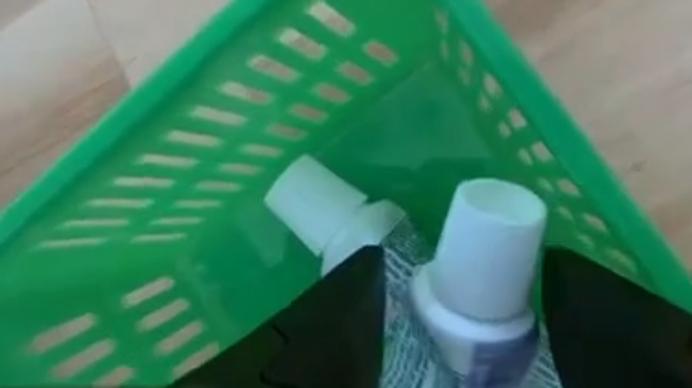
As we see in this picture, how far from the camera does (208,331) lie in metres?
0.167

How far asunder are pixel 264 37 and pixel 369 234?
0.152 feet

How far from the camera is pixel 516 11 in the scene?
13.5cm

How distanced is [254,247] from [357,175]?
34 mm

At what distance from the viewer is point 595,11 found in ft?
0.426

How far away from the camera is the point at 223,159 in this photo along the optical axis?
140mm

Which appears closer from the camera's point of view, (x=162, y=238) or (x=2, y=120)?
(x=162, y=238)

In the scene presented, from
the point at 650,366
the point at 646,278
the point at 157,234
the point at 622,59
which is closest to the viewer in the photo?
the point at 650,366

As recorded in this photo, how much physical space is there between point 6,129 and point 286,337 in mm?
147

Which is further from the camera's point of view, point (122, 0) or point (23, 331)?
point (122, 0)

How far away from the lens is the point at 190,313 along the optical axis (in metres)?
0.166

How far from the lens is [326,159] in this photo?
153 mm

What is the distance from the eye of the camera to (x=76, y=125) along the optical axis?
176 mm

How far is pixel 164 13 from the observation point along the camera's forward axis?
0.534 ft

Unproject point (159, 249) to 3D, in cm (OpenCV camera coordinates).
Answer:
(-4.8, 1.4, 16.0)

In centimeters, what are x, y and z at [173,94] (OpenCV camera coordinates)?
(-2.9, -1.7, 10.3)

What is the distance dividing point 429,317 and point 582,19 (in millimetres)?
79

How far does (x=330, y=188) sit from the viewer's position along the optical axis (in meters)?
0.136

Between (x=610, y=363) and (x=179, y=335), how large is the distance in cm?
11.8

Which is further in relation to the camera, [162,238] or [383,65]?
[162,238]

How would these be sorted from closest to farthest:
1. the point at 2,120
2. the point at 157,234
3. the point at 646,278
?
1. the point at 646,278
2. the point at 157,234
3. the point at 2,120

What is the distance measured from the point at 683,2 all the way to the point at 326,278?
0.101 metres

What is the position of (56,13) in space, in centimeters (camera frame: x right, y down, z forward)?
(-8.0, -5.0, 17.3)
